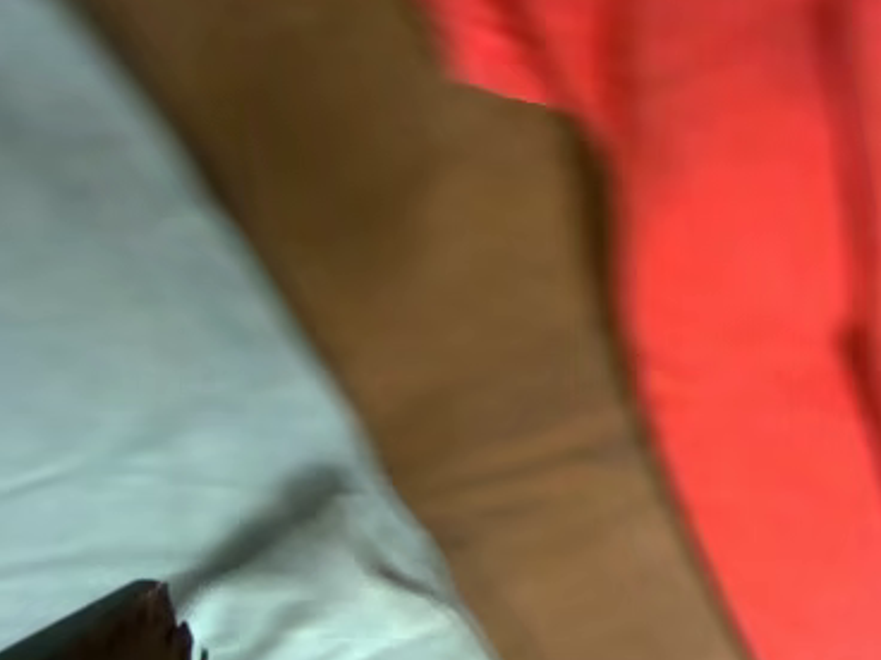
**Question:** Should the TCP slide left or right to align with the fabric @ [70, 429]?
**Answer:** Left.

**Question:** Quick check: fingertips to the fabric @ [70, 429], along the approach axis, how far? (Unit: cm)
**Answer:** Approx. 10.5 cm.

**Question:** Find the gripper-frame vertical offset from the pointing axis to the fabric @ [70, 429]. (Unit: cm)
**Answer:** Down: 3.6 cm.

